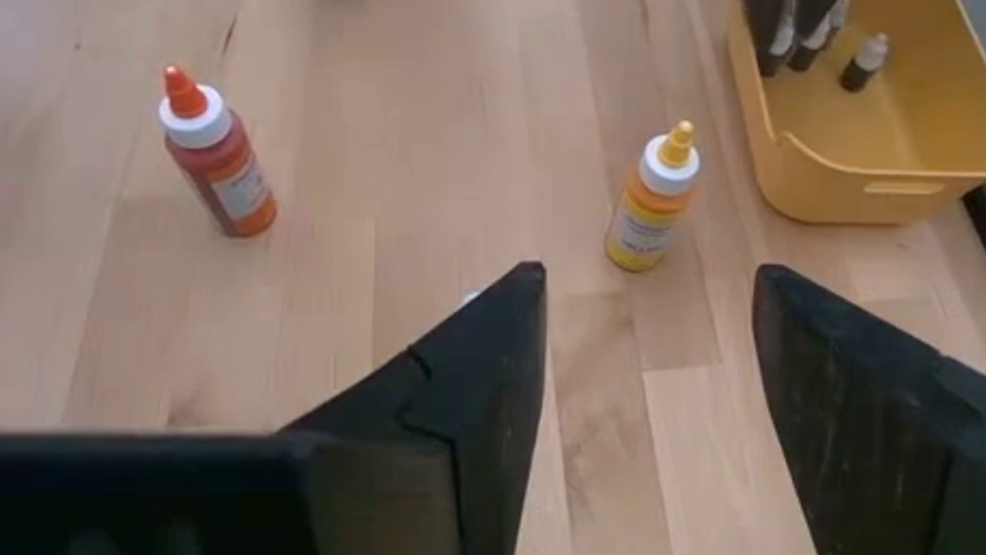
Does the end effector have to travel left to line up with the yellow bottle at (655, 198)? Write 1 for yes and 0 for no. 0
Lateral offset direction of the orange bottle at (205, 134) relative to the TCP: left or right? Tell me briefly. Left, as far as I can tell.
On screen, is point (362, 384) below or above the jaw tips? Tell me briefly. Point (362, 384) appears below the jaw tips in the image.
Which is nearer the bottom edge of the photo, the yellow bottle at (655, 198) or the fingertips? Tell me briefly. The fingertips are nearer the bottom of the photo than the yellow bottle at (655, 198).
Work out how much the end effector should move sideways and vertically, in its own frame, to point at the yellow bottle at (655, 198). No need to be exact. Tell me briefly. It's 0.02 m right and 0.07 m down.
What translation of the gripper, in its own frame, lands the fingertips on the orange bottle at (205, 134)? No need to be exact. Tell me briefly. Go 0.18 m left, 0.03 m down and 0.21 m forward.
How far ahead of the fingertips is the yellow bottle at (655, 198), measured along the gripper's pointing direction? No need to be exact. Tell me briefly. 0.22 m forward.
